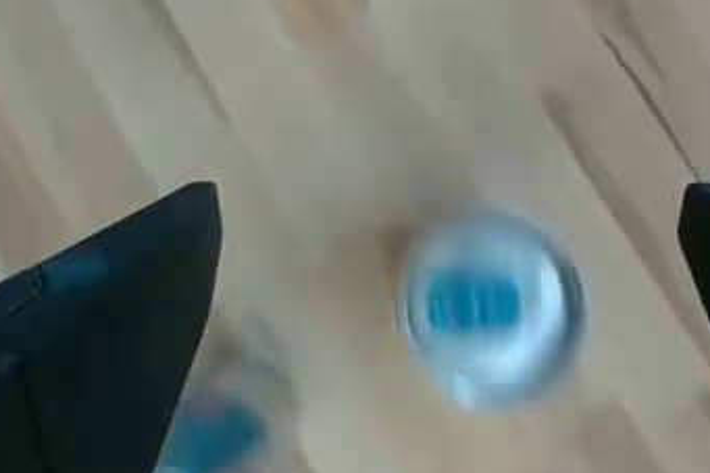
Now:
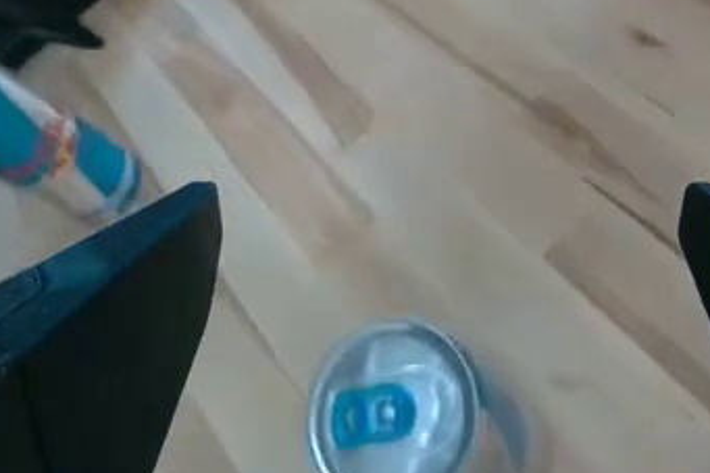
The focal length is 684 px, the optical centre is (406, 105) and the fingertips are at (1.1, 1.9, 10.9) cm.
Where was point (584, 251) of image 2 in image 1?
[579, 106]
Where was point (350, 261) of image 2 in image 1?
[334, 48]
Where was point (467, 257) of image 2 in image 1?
[463, 80]
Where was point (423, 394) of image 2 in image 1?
[531, 295]
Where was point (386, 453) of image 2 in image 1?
[486, 341]
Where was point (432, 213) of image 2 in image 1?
[434, 21]
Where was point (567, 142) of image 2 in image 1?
out of view
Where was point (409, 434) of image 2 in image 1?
[513, 329]
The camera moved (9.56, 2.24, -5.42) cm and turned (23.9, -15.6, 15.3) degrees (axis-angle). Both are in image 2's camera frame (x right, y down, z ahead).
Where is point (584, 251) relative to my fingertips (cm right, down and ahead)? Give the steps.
Match in image 1: (579, 106)
Lens distortion: small
With the camera's turn undone = (579, 106) rotated by (-23.9, 15.6, -15.3) degrees = (859, 339)
Parallax in x = 859 - 584 = 275 px
Pixels from centre = 859 - 406 = 453 px
Depth = (focal length * move right - pixels from centre * move ahead) / parallax = (684 * 9.56 - 453 * (-5.42)) / 275 = (6539.04 - (-2455.26)) / 275 = 8994.3 / 275 = 32.7 cm
Right of the camera = (x - centre x) * depth / focal length = (584 - 406) * 32.7 / 684 = 8.5 cm
Down from the camera = (y - centre y) * depth / focal length = (251 - 105) * 32.7 / 684 = 7.0 cm
Offset = (right, down, depth) - fingertips = (8.5, 7.0, 32.7) - (1.1, 1.9, 10.9) = (7.4, 5.1, 21.8) cm
If I closed now, would that point be between the fingertips? no
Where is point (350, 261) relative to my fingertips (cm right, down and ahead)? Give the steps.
Match in image 1: (334, 48)
Lens distortion: small
With the camera's turn undone = (334, 48) rotated by (-23.9, 15.6, -15.3) degrees = (551, 338)
Parallax in x = 551 - 350 = 201 px
Pixels from centre = 551 - 406 = 145 px
Depth = (focal length * move right - pixels from centre * move ahead) / parallax = (684 * 9.56 - 145 * (-5.42)) / 201 = (6539.04 - (-785.9)) / 201 = 7324.94 / 201 = 36.4 cm
Right of the camera = (x - centre x) * depth / focal length = (350 - 406) * 36.4 / 684 = -3.0 cm
Down from the camera = (y - centre y) * depth / focal length = (261 - 105) * 36.4 / 684 = 8.3 cm
Offset = (right, down, depth) - fingertips = (-3.0, 8.3, 36.4) - (1.1, 1.9, 10.9) = (-4.1, 6.4, 25.5) cm
If I closed now, would that point be between the fingertips? no
